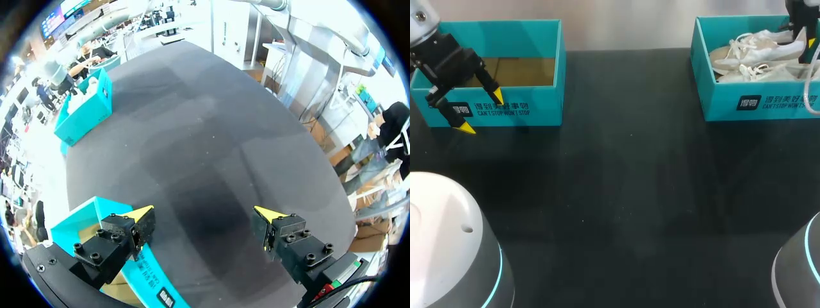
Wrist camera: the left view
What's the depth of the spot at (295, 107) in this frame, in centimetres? 67.6 cm
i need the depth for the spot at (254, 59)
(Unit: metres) 1.656 m
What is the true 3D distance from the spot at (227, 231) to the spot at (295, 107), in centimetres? 81.3 cm
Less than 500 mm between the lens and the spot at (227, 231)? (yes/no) yes
